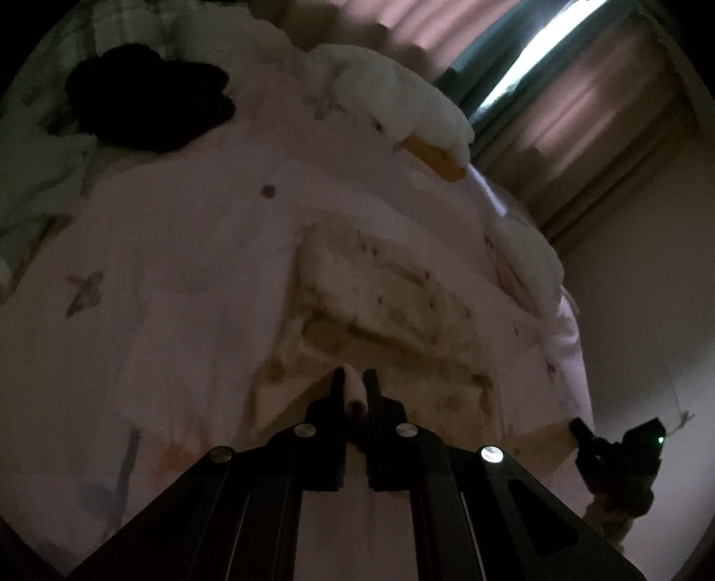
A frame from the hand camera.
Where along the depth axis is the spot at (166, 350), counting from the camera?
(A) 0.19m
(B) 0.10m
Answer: A
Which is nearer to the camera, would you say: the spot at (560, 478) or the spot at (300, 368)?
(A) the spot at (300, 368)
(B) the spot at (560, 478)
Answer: A
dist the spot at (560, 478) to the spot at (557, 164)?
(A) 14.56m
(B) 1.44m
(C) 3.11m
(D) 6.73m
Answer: B
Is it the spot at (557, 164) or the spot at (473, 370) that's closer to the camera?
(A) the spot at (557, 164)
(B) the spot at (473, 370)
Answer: B
